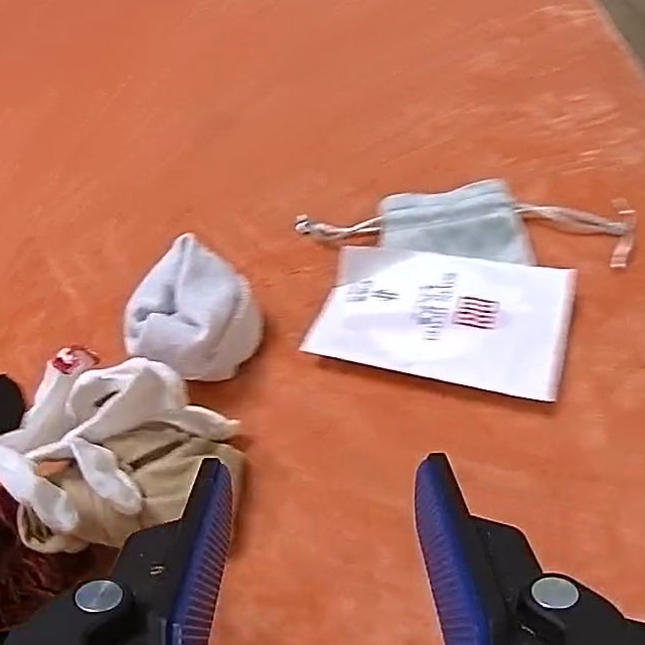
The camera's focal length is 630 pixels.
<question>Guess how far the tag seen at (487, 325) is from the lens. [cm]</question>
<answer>About 26.5 cm.</answer>
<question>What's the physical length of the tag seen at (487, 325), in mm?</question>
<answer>About 110 mm.</answer>
